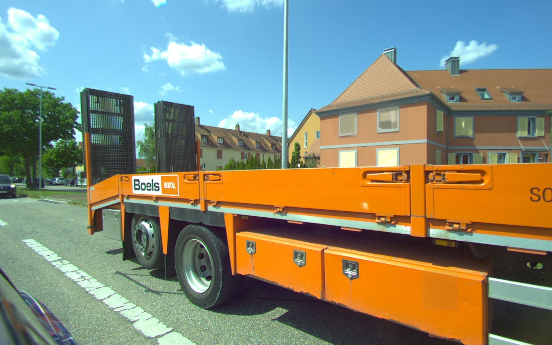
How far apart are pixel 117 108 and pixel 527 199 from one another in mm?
6517

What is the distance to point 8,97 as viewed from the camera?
2961 centimetres

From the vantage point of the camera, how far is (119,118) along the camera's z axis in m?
6.02

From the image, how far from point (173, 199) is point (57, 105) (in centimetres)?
3720

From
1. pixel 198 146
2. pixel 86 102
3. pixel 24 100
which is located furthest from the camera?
pixel 24 100

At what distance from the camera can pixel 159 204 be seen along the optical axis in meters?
3.89

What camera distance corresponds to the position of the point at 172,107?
6849mm

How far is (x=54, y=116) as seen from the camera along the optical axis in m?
29.7

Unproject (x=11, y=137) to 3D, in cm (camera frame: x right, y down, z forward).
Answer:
(-2559, -323, 2819)

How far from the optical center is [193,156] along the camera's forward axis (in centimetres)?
727

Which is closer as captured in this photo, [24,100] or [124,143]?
[124,143]

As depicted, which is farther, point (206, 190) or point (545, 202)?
point (206, 190)

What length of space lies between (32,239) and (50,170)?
252ft

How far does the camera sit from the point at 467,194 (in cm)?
151

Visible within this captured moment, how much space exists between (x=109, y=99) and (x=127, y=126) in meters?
0.65

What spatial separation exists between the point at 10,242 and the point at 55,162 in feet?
249

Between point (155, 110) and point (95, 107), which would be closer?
point (95, 107)

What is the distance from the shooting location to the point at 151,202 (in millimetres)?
3956

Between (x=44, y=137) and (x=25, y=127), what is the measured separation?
172cm

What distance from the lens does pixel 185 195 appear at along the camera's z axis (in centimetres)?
324

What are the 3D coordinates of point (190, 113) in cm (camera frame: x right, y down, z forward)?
(-204, -142, 722)

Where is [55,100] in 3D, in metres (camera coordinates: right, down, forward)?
(-24.45, -7.80, 32.40)

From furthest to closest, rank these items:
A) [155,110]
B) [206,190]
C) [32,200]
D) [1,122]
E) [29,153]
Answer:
1. [29,153]
2. [1,122]
3. [32,200]
4. [155,110]
5. [206,190]
